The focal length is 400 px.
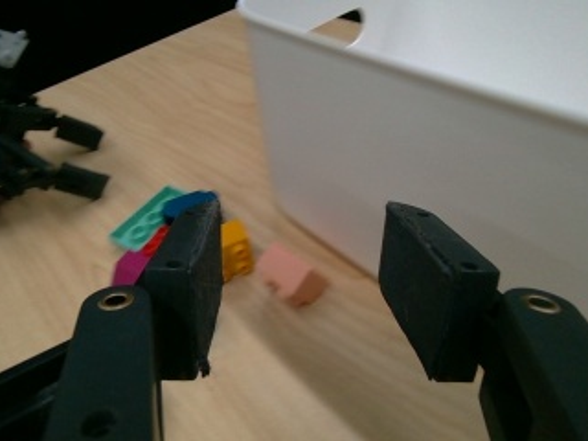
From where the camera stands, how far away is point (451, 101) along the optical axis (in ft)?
0.459

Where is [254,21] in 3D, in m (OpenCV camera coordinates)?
(-0.019, -0.095, 0.189)

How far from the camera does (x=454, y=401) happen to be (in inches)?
8.15

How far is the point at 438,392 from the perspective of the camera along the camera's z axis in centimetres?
21.1

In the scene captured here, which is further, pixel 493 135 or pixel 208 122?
pixel 208 122

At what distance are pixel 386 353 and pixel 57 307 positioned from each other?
8.37 inches

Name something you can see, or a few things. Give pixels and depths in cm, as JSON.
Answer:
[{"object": "white bin", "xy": [467, 166], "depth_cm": 15.1}, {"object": "pink brick", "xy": [294, 274], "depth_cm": 22.7}]

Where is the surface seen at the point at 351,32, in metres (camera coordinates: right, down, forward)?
(0.076, -0.251, 0.535)

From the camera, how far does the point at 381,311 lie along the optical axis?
0.802 feet

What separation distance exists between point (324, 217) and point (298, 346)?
7.8 centimetres

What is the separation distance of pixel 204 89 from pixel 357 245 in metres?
0.306

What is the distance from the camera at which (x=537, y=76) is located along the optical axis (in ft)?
0.923

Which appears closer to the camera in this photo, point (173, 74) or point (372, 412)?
point (372, 412)

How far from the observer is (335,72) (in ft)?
0.558

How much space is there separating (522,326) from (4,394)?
82 millimetres

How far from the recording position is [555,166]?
0.129 meters

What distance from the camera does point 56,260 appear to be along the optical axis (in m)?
0.288

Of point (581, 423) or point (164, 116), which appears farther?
point (164, 116)
